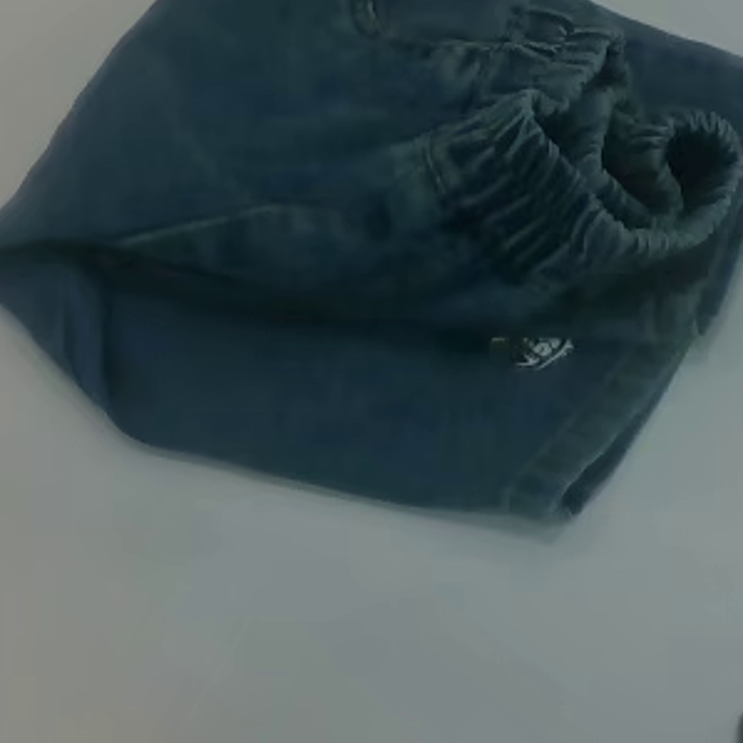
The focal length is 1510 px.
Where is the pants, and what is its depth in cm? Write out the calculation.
Pixel: (366, 267)
Edge pixels: (80, 94), (691, 347)
Size in the image = √((691 - 80)² + (347 - 94)²) = 661 px
Physical size ≈ 25.7 cm
Distance = focal length × physical size / size in the image = 1510 × 25.7 / 661 = 58.7 cm
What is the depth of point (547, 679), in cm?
49.2
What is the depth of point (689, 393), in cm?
56.4
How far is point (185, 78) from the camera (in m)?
0.597
